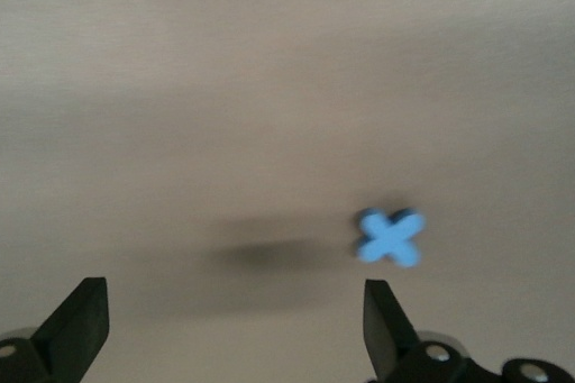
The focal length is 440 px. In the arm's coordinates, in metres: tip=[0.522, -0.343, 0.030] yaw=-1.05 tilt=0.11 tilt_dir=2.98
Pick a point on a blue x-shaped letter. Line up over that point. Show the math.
Blue x-shaped letter: pixel (390, 238)
Where the gripper would land: (246, 261)
Offset right in the image ~ 0.063 m
Offset up in the image ~ 0.015 m
Image right, in the arm's axes = (cos(yaw), sin(yaw)) = (cos(-1.05), sin(-1.05)) = (0.498, -0.867)
Image up, in the arm's axes = (-sin(yaw), cos(yaw)) = (0.867, 0.498)
Move = offset right * image right + offset up * image up = 0.063 * (0.498, -0.867) + 0.015 * (0.867, 0.498) = (0.044, -0.047) m
Target = tip + move = (0.522, -0.343) + (0.044, -0.047) = (0.566, -0.390) m
Distance to move = sqrt(0.044**2 + (-0.047)**2) = 0.064 m
Lined up before the move (within 0.02 m)? 0.064 >= 0.02, so no
